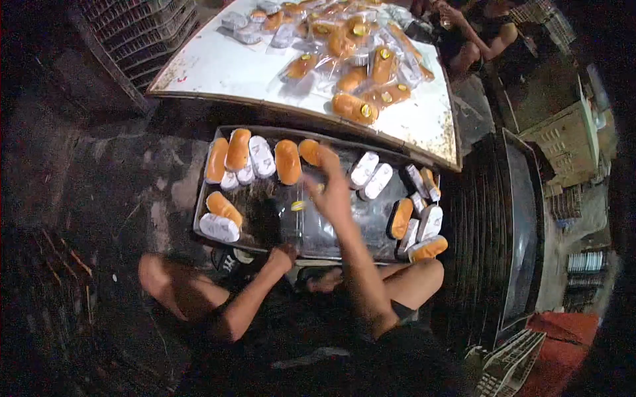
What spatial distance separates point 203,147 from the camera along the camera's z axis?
0.76m

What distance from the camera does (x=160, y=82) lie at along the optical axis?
504 mm

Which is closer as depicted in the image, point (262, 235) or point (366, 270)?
point (366, 270)

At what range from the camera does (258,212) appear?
2.062 feet

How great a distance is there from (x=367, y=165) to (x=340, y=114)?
7.72 inches

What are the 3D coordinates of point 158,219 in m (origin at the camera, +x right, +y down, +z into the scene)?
(-0.686, 0.070, 0.705)

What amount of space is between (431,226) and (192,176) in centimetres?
94.3

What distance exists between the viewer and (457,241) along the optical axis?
2.457 feet

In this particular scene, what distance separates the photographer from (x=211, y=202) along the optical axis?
581 millimetres

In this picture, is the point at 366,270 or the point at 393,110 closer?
the point at 366,270

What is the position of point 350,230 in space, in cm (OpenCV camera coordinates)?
(6.1, 4.5, 33.6)

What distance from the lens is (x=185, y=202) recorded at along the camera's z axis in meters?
0.72

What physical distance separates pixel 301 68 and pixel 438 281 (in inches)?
30.48

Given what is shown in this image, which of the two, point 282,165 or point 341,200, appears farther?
point 282,165

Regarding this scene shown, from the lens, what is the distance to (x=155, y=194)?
2.386ft

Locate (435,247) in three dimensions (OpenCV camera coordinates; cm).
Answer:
(39.3, 14.0, 56.8)

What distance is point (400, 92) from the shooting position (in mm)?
579

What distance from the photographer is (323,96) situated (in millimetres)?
568

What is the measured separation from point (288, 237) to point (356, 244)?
32.6cm

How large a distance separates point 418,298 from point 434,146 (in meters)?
0.50

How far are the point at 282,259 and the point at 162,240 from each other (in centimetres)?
59.6
